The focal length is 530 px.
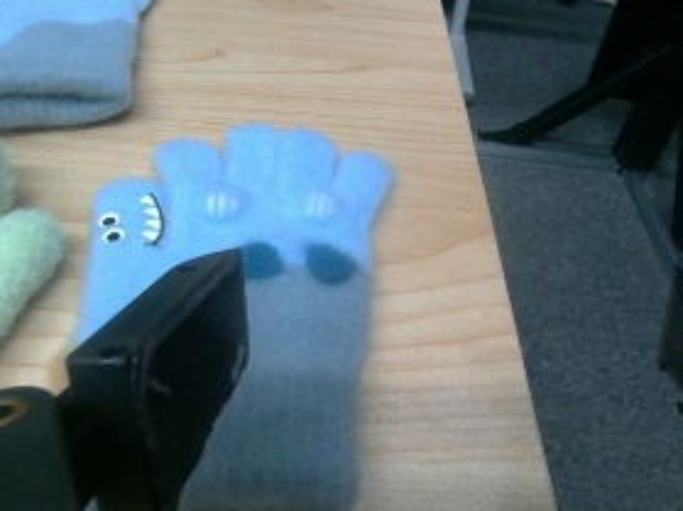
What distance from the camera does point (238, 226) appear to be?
152 millimetres

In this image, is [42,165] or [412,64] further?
[412,64]

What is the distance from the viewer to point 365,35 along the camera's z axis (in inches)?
10.39

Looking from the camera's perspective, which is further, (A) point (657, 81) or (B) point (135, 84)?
(A) point (657, 81)

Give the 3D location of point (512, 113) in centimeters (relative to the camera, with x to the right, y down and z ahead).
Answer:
(44.3, -36.8, 133.5)

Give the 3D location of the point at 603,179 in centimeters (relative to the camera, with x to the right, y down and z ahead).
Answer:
(61.7, -17.9, 119.2)

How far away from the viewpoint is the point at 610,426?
2.509ft

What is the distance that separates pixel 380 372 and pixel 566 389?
2.548 ft

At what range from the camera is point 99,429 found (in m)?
0.064

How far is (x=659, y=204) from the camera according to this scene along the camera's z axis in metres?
1.118

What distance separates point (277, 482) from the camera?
103mm

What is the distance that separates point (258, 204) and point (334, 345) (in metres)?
0.055

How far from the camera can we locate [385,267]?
15.8 cm

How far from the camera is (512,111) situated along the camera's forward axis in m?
1.341

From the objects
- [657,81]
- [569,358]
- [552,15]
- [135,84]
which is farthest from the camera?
[552,15]

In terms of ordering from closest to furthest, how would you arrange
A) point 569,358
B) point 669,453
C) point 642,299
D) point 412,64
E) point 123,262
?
point 123,262, point 412,64, point 669,453, point 569,358, point 642,299

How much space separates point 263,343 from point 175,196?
0.201 ft

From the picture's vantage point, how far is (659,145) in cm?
112.8

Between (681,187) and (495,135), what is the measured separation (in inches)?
16.59

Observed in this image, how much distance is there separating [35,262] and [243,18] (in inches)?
6.97

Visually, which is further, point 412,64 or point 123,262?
point 412,64

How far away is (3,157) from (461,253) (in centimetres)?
13.2

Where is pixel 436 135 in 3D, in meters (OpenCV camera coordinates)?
(0.038, -0.047, 0.208)
